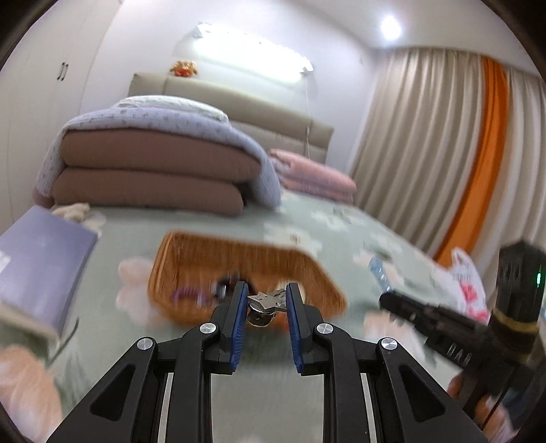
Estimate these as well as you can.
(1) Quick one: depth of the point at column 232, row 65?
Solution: 4.5 ft
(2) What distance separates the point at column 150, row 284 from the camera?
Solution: 0.7 ft
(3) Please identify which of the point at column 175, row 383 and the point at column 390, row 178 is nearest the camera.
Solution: the point at column 175, row 383
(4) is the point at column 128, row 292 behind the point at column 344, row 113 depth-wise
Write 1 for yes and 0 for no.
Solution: 0
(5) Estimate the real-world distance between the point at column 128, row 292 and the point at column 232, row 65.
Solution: 6.3 ft
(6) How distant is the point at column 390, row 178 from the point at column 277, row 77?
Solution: 4.8 ft
